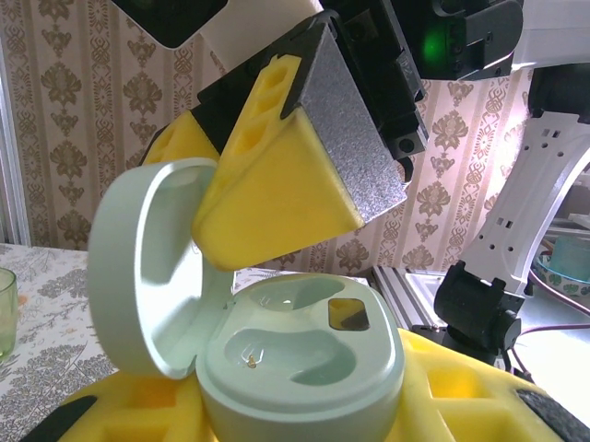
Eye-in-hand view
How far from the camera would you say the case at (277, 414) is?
Depth: 2.2 inches.
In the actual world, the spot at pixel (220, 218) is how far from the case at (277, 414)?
Approximately 1.7 inches.
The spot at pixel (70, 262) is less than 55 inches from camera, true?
Yes.
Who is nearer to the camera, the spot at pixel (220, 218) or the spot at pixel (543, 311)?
The spot at pixel (220, 218) is closest.
